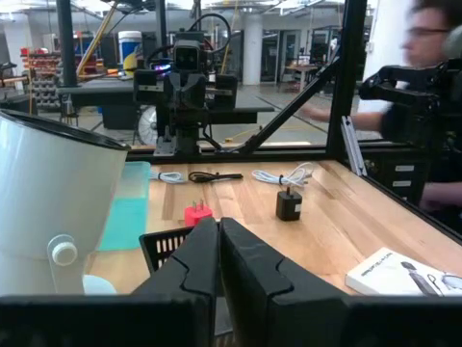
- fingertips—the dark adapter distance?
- Distance is 0.41 m.
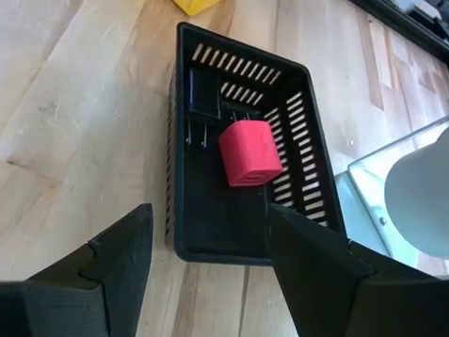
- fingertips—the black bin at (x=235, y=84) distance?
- Distance is 0.17 m.
